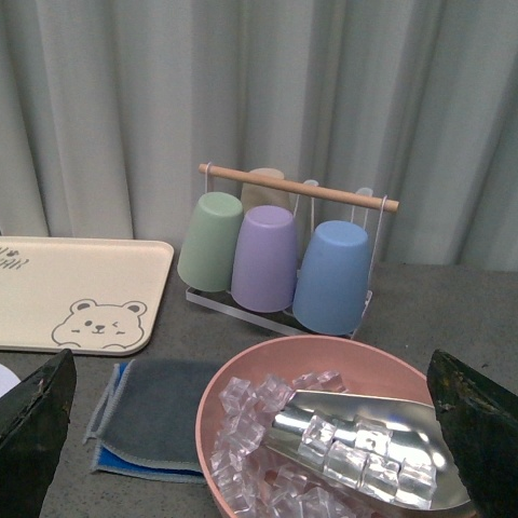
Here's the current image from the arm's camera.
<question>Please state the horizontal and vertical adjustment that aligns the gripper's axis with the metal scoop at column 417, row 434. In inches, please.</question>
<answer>right by 5.5 inches / down by 7.3 inches</answer>
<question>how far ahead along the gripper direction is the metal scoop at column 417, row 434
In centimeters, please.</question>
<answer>12.5 centimeters</answer>
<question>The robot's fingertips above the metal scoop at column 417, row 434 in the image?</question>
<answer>yes</answer>
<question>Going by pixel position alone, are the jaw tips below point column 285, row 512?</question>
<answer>no</answer>
